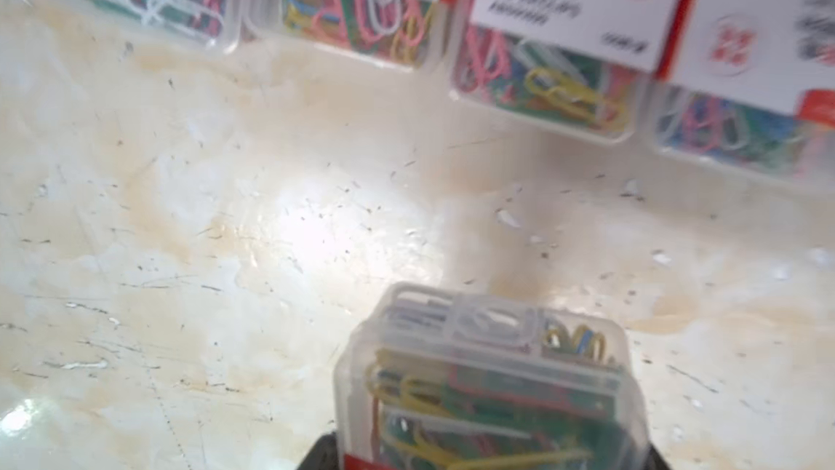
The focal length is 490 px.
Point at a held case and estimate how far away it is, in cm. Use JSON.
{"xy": [473, 365], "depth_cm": 8.0}
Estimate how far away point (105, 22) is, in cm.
15.3
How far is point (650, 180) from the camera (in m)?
0.15
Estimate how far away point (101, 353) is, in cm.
18.4
